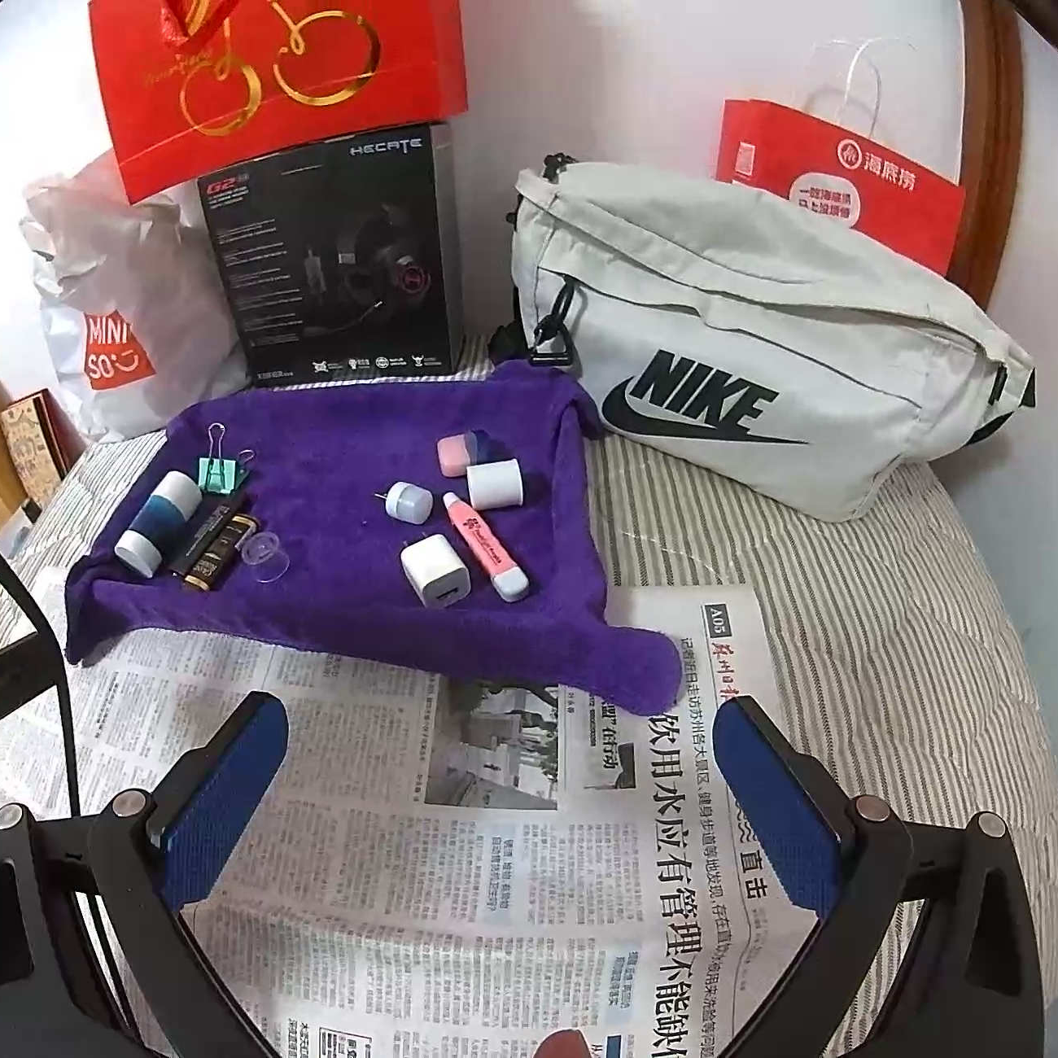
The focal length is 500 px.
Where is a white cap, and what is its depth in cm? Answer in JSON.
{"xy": [493, 483], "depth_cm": 29.9}
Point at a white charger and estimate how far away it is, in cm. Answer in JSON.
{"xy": [436, 572], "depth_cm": 25.4}
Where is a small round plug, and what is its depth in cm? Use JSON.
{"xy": [408, 501], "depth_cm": 29.9}
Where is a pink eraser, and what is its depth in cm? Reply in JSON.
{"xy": [463, 452], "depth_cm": 32.8}
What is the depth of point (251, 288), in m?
0.36
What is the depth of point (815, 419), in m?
0.26
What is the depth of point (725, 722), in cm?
10.0
